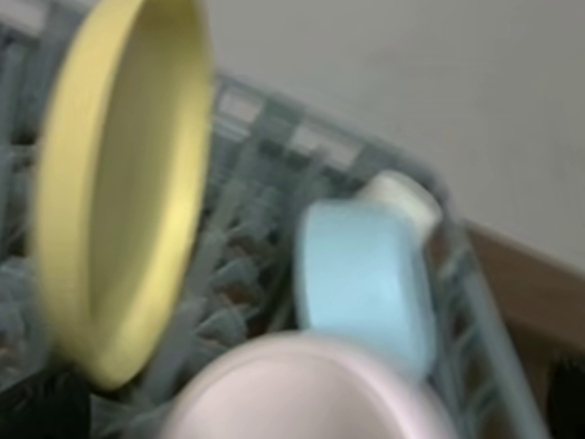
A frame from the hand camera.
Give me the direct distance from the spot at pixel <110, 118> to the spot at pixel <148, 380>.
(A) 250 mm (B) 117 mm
B
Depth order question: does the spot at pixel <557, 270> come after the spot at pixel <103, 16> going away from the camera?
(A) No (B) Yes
B
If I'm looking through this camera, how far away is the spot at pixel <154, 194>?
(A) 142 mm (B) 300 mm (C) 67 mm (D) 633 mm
B
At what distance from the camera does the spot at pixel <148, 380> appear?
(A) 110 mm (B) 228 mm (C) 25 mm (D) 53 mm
B
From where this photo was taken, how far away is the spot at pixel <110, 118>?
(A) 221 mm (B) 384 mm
A
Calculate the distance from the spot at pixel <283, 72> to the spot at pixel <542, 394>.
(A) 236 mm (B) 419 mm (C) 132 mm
B
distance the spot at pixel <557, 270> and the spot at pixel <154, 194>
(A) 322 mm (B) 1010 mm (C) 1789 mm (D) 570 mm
D
